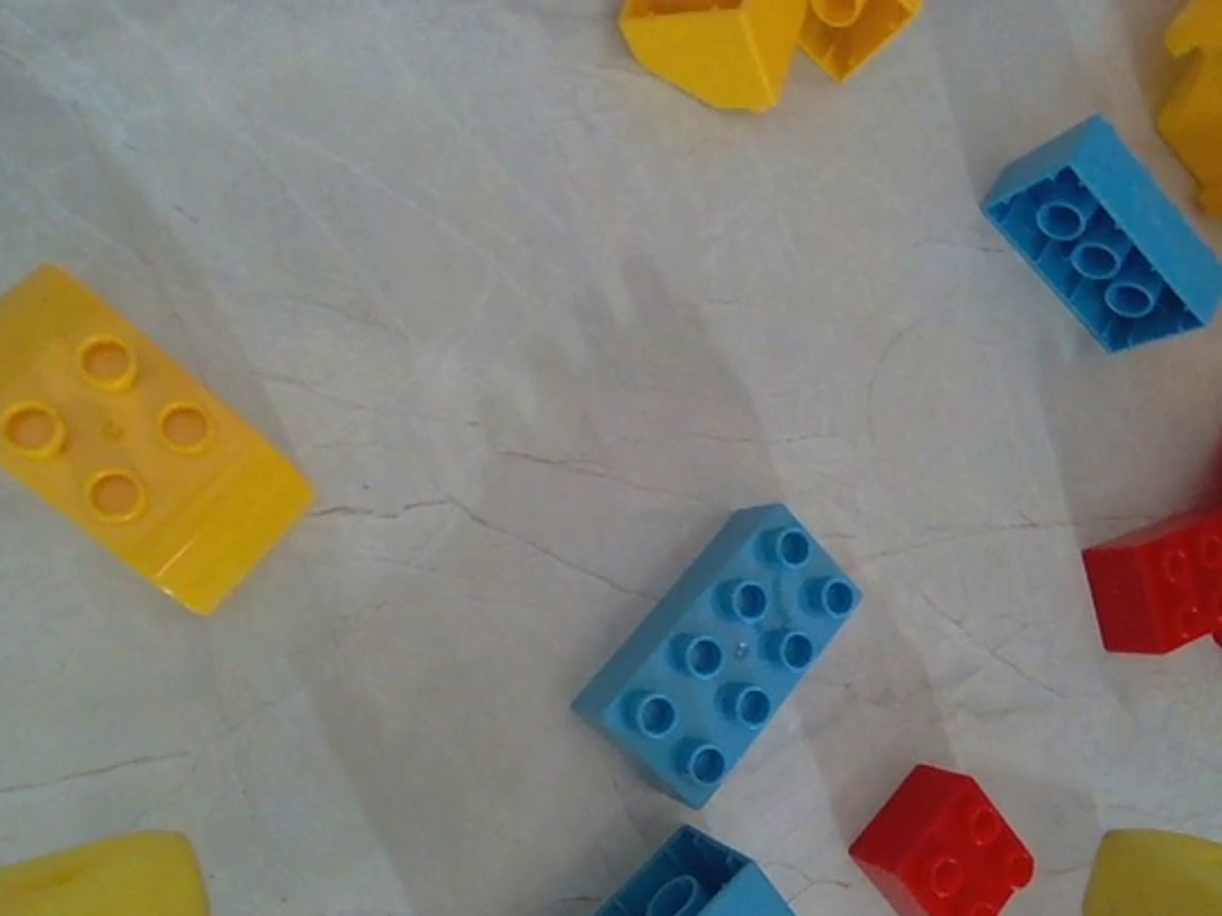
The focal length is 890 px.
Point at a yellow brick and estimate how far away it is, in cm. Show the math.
Pixel: (122, 439)
Edge pixels: (57, 508), (178, 363)
Span in the image = √((178 - 57)² + (508 - 363)²) = 189 px
Actual span ≈ 3.1 cm
Depth = focal length · actual span / span in the image = 890 · 3.1 / 189 = 14.6 cm
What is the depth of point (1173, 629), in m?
0.244
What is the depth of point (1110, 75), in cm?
27.8
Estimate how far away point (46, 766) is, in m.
0.158
